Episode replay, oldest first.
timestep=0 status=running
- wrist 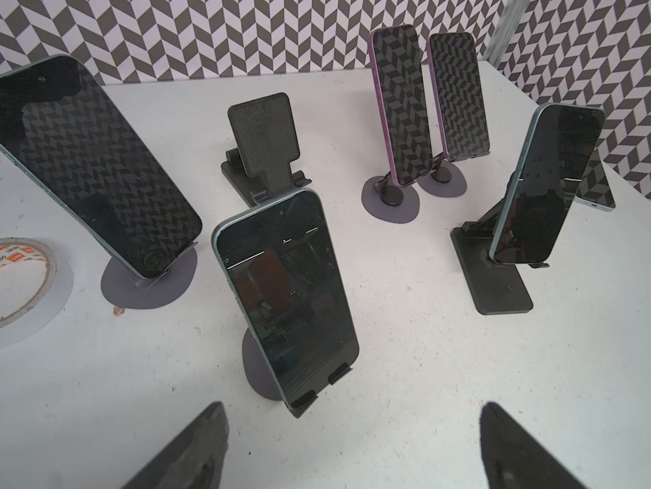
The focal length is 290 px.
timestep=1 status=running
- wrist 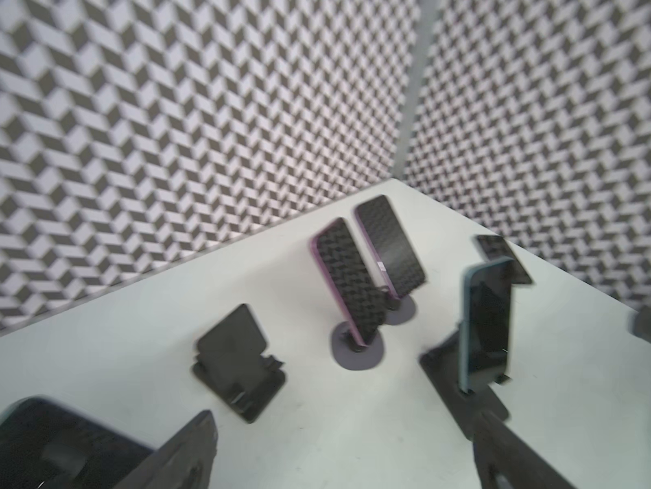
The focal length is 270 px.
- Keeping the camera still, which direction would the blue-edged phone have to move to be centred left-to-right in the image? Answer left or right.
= left
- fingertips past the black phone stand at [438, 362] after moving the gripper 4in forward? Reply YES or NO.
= NO
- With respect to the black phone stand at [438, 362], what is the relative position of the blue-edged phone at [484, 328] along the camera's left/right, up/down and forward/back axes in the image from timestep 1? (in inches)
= right 0.7, up 2.6, back 3.6
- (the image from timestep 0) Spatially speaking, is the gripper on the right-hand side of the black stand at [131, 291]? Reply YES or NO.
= YES
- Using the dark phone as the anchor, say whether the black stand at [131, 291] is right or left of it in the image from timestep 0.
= left
